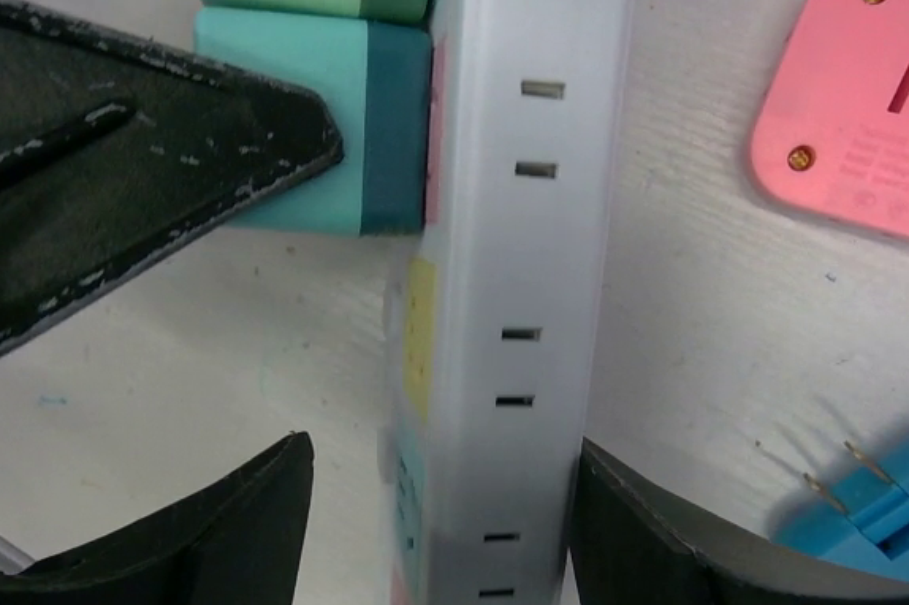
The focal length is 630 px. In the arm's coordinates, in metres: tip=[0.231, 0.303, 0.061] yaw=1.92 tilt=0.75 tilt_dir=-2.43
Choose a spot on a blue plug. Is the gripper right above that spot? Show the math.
Blue plug: at (876, 523)
Spot straight below the gripper: (434, 450)
Error right in the picture ≈ 0.105 m
Error up in the picture ≈ -0.020 m
Picture right, in the arm's axes = (cos(yaw), sin(yaw)) = (cos(1.92), sin(1.92)) = (-0.342, 0.940)
Picture up, in the arm's axes = (-sin(yaw), cos(yaw)) = (-0.940, -0.342)
Move = error right * picture right + error up * picture up = 0.105 * (-0.342, 0.940) + (-0.020) * (-0.940, -0.342) = (-0.017, 0.106) m
New position = tip + move = (0.231, 0.303) + (-0.017, 0.106) = (0.214, 0.409) m
Length of the move = sqrt((-0.017)^2 + 0.106^2) = 0.107 m
Lined up (within 0.02 m)? 0.107 >= 0.02, so no
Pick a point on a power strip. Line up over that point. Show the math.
Power strip: at (493, 303)
Spot straight below the gripper: (434, 450)
Error right in the picture ≈ 0.020 m
Error up in the picture ≈ 0.037 m
Picture right, in the arm's axes = (cos(yaw), sin(yaw)) = (cos(1.92), sin(1.92)) = (-0.342, 0.940)
Picture up, in the arm's axes = (-sin(yaw), cos(yaw)) = (-0.940, -0.342)
Move = error right * picture right + error up * picture up = 0.020 * (-0.342, 0.940) + 0.037 * (-0.940, -0.342) = (-0.042, 0.006) m
New position = tip + move = (0.231, 0.303) + (-0.042, 0.006) = (0.189, 0.309) m
Length of the move = sqrt((-0.042)^2 + 0.006^2) = 0.042 m
Lined up before the move (within 0.02 m)? 0.042 >= 0.02, so no
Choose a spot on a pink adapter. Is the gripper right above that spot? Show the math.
Pink adapter: at (844, 129)
Spot straight below the gripper: (434, 450)
Error right in the picture ≈ 0.087 m
Error up in the picture ≈ 0.075 m
Picture right, in the arm's axes = (cos(yaw), sin(yaw)) = (cos(1.92), sin(1.92)) = (-0.342, 0.940)
Picture up, in the arm's axes = (-sin(yaw), cos(yaw)) = (-0.940, -0.342)
Move = error right * picture right + error up * picture up = 0.087 * (-0.342, 0.940) + 0.075 * (-0.940, -0.342) = (-0.100, 0.056) m
New position = tip + move = (0.231, 0.303) + (-0.100, 0.056) = (0.131, 0.359) m
Length of the move = sqrt((-0.100)^2 + 0.056^2) = 0.115 m
Lined up (within 0.02 m)? 0.115 >= 0.02, so no
